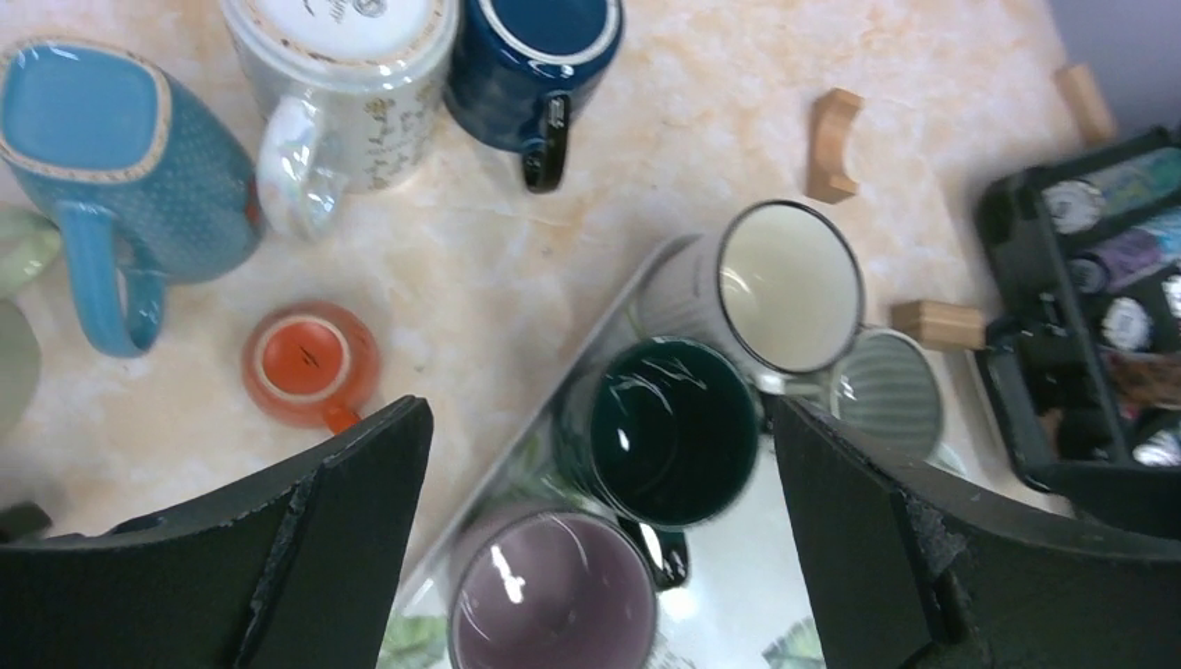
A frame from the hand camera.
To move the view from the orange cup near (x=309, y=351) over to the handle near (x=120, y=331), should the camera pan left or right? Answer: Left.
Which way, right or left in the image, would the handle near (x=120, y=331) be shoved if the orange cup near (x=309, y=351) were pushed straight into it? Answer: Left.
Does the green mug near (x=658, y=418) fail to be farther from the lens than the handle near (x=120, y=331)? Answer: No.
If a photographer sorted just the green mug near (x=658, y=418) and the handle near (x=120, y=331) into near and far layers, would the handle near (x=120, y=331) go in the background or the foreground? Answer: The foreground.
